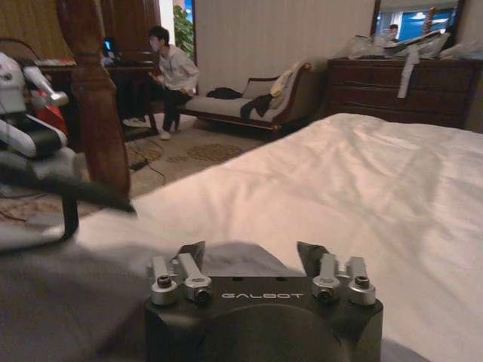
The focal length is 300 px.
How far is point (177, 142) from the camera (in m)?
3.25
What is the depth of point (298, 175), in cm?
70.2
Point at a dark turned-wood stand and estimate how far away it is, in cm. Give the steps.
Location: (93, 86)
Endpoints: (77, 100), (115, 93)
Size in the image = sqrt((115 - 77)^2 + (100 - 93)^2) = 39 px
Actual size ≈ 8.1 cm
Distance = focal length * actual size / size in the image = 300 * 8.1 / 39 = 62.3 cm
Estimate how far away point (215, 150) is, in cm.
300.7
